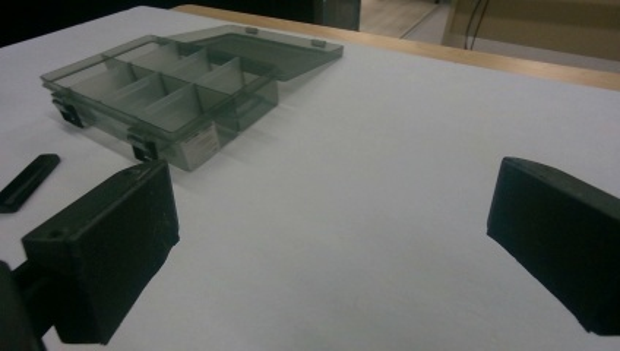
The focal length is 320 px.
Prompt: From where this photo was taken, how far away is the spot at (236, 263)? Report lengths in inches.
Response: 7.7

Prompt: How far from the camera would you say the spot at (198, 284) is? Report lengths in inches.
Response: 7.4

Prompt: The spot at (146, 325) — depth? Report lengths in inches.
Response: 6.7

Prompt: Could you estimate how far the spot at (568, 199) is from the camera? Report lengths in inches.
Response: 2.7

